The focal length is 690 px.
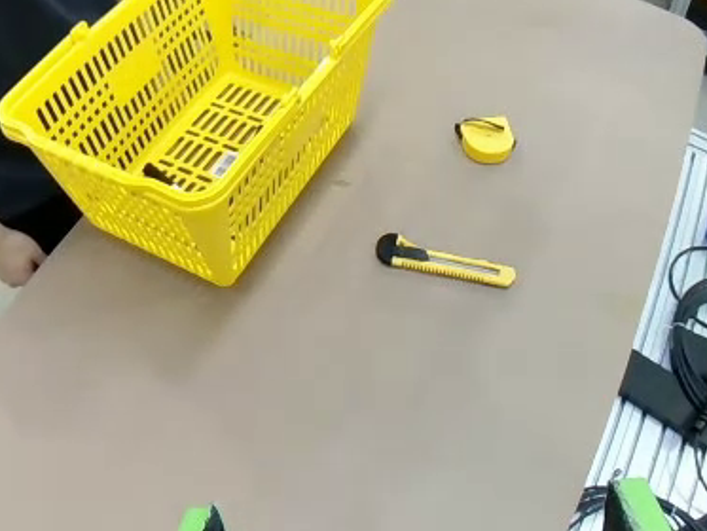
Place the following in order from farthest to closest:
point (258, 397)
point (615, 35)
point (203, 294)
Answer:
point (615, 35)
point (203, 294)
point (258, 397)

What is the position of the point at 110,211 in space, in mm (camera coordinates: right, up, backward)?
(-233, 53, -632)

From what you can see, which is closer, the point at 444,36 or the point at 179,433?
the point at 179,433

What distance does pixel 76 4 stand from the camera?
0.789 meters

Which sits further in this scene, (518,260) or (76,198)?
(518,260)

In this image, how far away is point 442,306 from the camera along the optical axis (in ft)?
2.221

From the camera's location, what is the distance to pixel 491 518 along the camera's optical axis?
22.02 inches

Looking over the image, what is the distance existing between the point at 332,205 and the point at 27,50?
423 millimetres

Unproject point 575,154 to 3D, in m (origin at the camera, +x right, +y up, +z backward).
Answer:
(0.267, 0.136, -0.796)

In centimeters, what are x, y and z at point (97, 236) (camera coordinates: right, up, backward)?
(-28.2, 3.4, -72.2)

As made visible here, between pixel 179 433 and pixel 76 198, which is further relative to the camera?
pixel 76 198

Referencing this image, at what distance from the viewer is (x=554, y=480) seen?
0.577 meters

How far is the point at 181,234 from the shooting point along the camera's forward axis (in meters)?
0.597

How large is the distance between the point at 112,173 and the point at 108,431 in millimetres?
241

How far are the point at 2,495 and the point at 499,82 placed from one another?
2.469 ft

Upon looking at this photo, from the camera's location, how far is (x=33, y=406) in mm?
612

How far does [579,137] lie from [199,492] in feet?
1.961

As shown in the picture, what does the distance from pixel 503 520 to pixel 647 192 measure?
0.433 metres

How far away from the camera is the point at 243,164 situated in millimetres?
538

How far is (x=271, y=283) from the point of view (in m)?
0.690

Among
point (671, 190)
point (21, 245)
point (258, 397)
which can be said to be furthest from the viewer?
point (21, 245)

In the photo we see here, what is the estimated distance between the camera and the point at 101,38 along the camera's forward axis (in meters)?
0.643

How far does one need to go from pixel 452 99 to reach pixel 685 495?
0.560 meters
